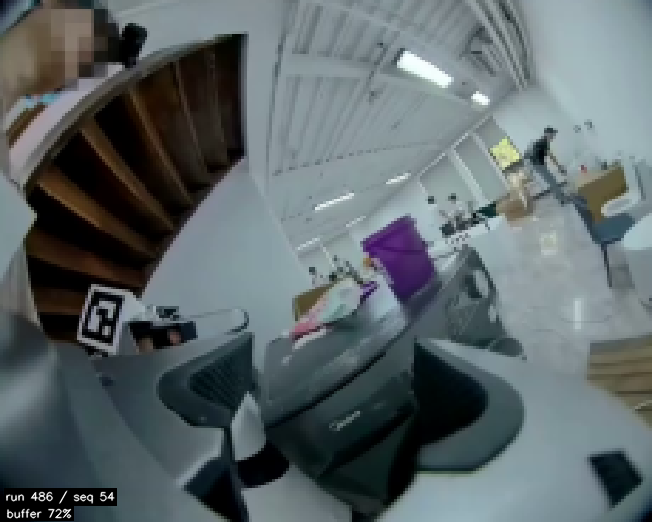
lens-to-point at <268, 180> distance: 7.1 feet
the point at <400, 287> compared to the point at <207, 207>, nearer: the point at <400, 287>
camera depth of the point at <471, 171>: 12.5 feet
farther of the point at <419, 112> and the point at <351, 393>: the point at <419, 112>
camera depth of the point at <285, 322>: 5.4 feet
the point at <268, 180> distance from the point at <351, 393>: 8.0 feet
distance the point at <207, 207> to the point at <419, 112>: 12.0 feet
